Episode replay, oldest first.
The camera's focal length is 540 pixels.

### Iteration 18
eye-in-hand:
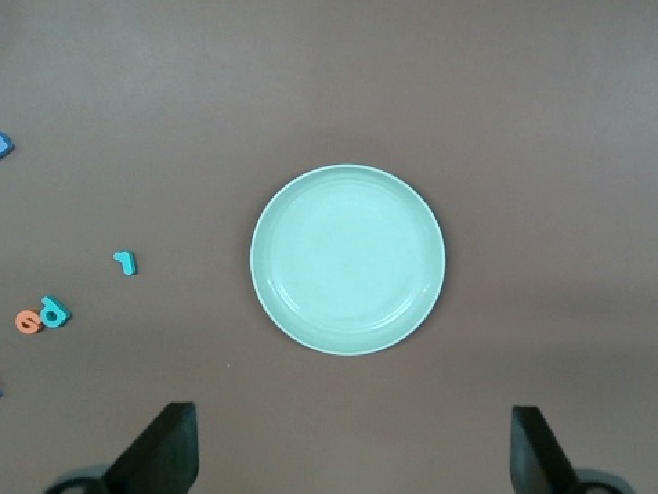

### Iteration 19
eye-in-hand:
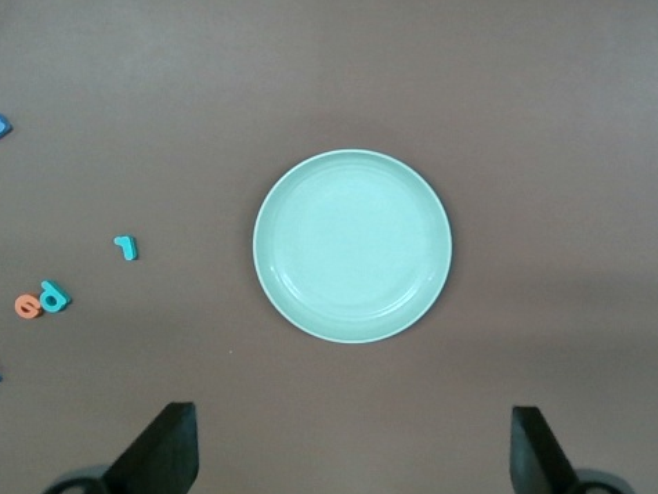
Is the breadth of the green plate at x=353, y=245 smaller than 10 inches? yes

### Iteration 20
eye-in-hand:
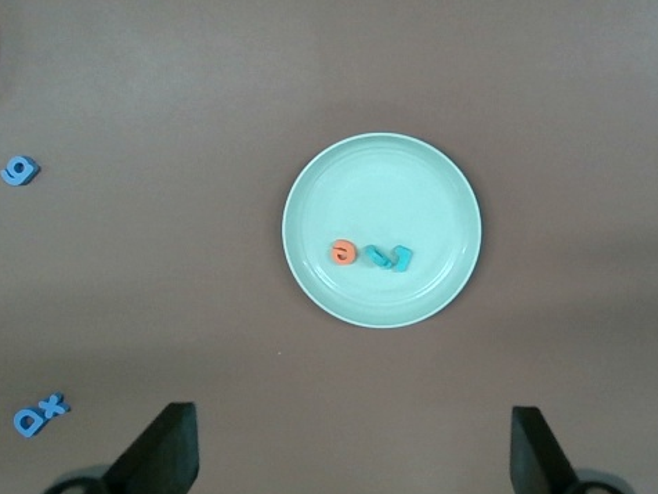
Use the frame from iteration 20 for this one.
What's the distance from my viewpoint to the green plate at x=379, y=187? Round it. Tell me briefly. 21 inches from the camera.
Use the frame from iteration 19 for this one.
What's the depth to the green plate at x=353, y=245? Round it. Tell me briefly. Estimated at 22 inches.
